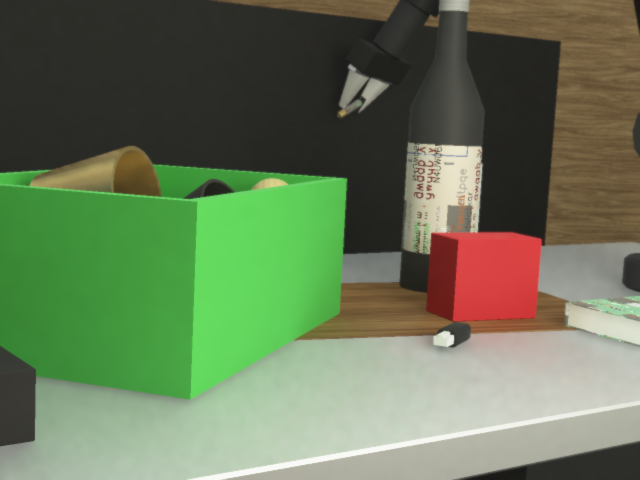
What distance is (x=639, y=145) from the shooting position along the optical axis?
1.079m

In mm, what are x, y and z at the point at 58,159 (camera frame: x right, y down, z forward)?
(-328, -101, 1243)

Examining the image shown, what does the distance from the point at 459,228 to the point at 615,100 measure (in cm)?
383.2

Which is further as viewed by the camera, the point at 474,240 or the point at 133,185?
the point at 474,240

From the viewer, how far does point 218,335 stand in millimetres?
629

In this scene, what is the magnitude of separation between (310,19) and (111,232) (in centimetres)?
87.7

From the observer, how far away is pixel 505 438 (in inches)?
22.98

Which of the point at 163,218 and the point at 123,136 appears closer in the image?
the point at 163,218

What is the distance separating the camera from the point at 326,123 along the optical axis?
4.770 ft

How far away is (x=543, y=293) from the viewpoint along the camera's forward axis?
3.405ft

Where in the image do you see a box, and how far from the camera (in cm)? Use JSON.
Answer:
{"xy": [483, 276], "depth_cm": 87.3}

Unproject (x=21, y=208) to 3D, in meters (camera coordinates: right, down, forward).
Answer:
(-0.188, -0.020, 0.622)

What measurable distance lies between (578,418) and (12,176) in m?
0.430

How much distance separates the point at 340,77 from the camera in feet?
4.778

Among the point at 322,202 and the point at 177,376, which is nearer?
the point at 177,376

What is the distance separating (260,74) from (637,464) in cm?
194.2

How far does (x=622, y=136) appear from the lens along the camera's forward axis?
4.613m

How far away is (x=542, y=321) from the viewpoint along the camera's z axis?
0.890 meters
